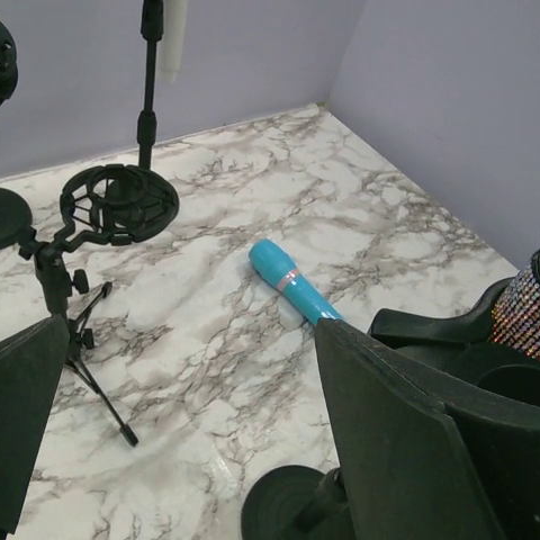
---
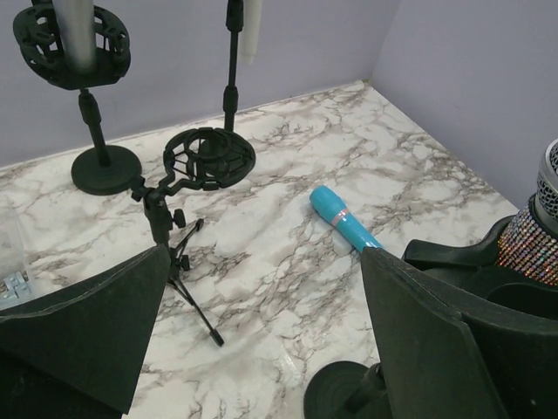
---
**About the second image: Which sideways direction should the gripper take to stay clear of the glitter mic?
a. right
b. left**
b

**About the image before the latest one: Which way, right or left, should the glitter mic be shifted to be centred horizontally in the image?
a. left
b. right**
a

